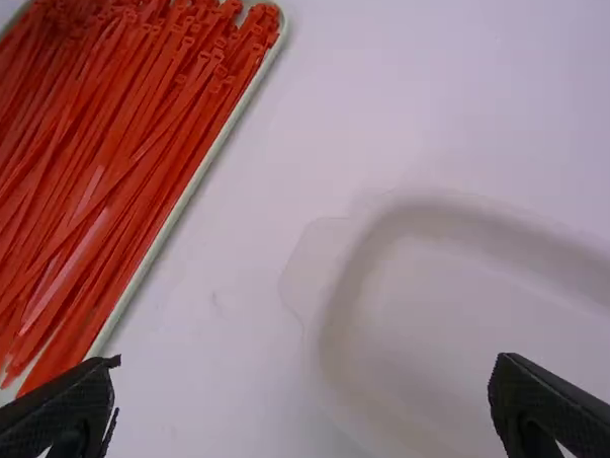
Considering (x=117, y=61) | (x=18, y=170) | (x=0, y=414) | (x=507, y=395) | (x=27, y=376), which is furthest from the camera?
(x=117, y=61)

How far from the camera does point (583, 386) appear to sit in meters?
0.216

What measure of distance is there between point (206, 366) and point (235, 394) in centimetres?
2.6

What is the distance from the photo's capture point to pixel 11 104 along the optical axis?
33.7cm

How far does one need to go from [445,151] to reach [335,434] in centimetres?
19.8

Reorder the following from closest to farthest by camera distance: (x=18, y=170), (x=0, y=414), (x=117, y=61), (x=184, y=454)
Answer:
(x=0, y=414) → (x=184, y=454) → (x=18, y=170) → (x=117, y=61)

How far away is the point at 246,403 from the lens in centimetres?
23.9

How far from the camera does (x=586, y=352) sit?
22.2 centimetres

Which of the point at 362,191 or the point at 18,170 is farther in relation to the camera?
the point at 18,170

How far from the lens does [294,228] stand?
0.899 ft

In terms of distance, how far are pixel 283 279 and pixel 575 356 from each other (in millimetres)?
170

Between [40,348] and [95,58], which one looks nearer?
[40,348]

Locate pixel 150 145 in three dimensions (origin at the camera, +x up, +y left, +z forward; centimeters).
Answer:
(6.3, 11.7, 30.0)

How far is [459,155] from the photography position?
27.7cm

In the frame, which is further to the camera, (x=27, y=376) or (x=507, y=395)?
(x=27, y=376)

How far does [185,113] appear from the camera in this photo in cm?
30.6

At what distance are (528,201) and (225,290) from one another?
8.21 inches

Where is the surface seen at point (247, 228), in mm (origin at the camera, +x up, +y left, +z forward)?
(0, 40, 279)

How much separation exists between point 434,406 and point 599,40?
0.290 metres

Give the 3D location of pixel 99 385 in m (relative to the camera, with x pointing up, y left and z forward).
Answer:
(-0.036, 0.047, 0.089)

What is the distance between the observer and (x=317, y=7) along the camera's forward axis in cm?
34.3

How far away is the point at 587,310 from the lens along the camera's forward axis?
0.749ft

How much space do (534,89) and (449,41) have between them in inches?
2.94
